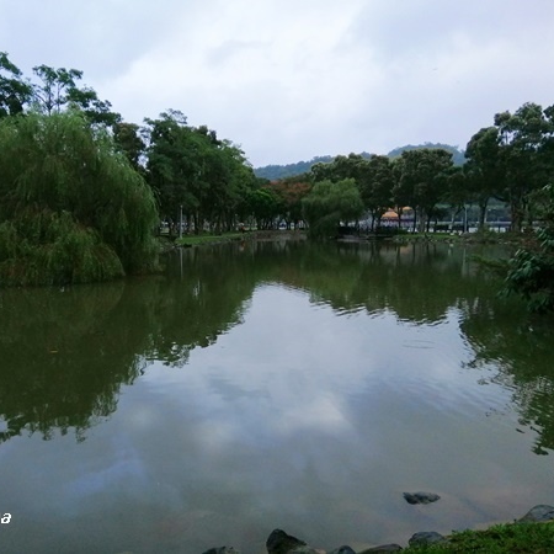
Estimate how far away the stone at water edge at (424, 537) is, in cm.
361.7
